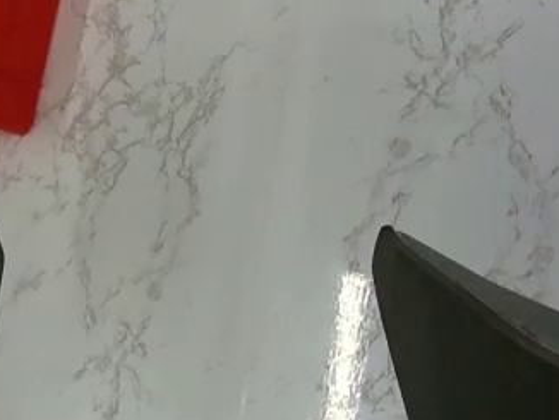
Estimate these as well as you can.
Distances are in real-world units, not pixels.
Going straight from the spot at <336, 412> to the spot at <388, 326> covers 27cm.
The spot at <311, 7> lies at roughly 45cm from the camera.
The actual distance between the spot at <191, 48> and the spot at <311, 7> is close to 10cm.
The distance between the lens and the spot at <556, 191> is 37cm.
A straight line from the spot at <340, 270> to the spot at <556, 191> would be 13cm long.
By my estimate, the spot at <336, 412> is 41cm from the camera.
